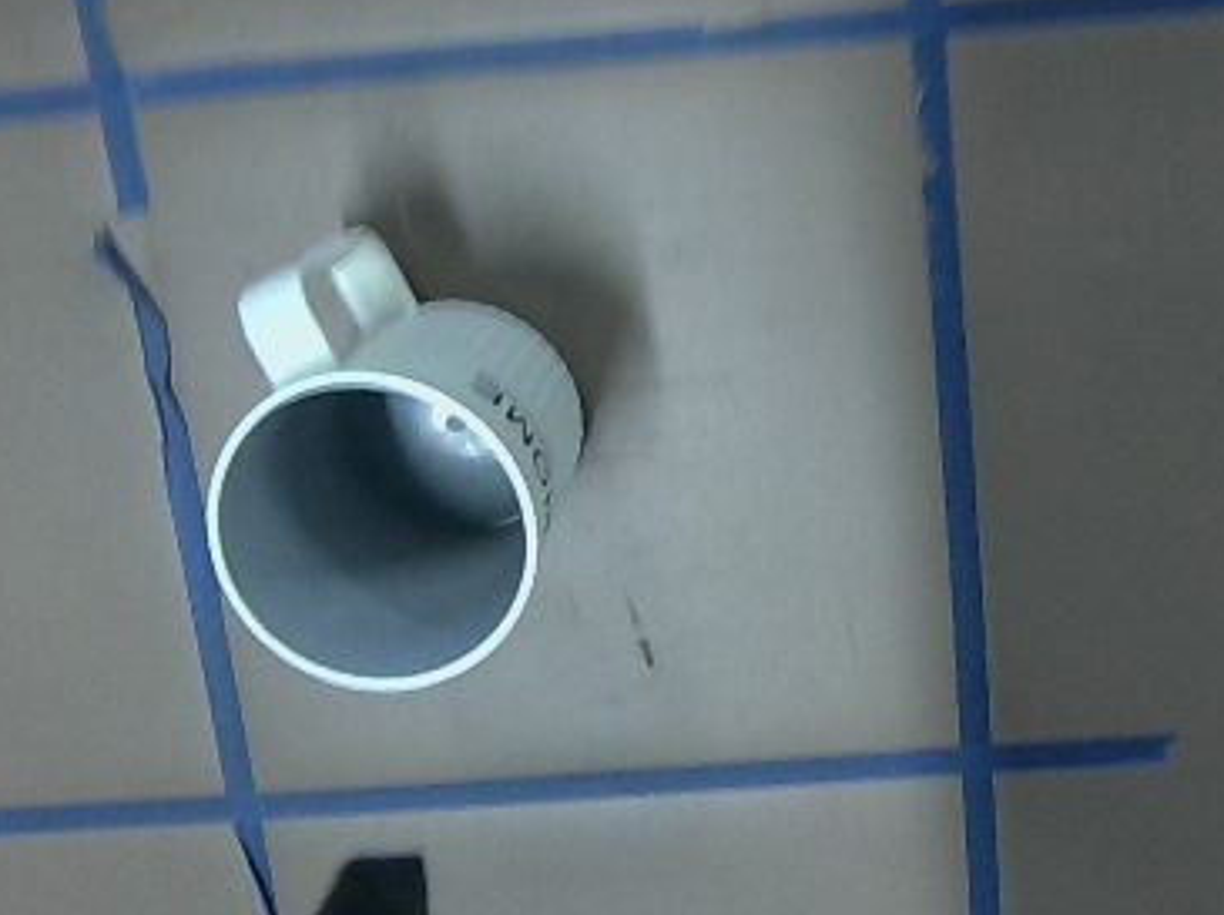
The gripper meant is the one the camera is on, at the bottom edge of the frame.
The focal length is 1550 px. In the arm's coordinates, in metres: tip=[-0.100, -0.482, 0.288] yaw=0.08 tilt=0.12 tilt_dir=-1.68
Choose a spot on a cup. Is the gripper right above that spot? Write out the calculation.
Cup: pixel (383, 494)
Spot straight below the gripper: (840, 286)
Error right in the image ≈ -0.141 m
Error up in the image ≈ -0.060 m
Image right, in the arm's axes = (cos(yaw), sin(yaw)) = (cos(0.08), sin(0.08)) = (0.997, 0.080)
Image up, in the arm's axes = (-sin(yaw), cos(yaw)) = (-0.080, 0.997)
Move = error right × image right + error up × image up = -0.141 × (0.997, 0.080) + (-0.060) × (-0.080, 0.997) = (-0.136, -0.071) m
Target = tip + move = (-0.100, -0.482) + (-0.136, -0.071) = (-0.236, -0.553) m
Length of the move = √((-0.136)² + (-0.071)²) = 0.153 m
Lined up (within 0.02 m)? 0.153 ≥ 0.02, so no
